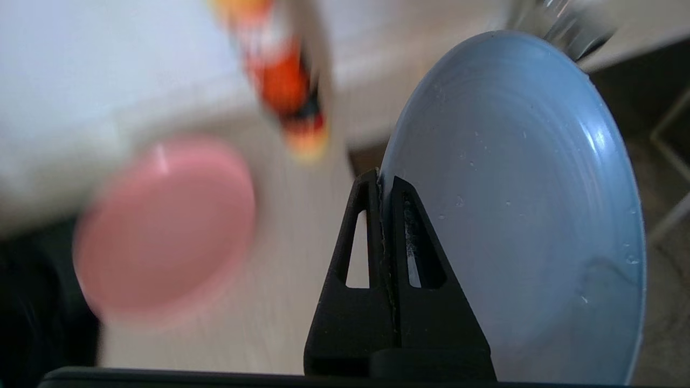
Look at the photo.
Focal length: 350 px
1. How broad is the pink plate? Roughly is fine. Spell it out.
Twenty-two centimetres.
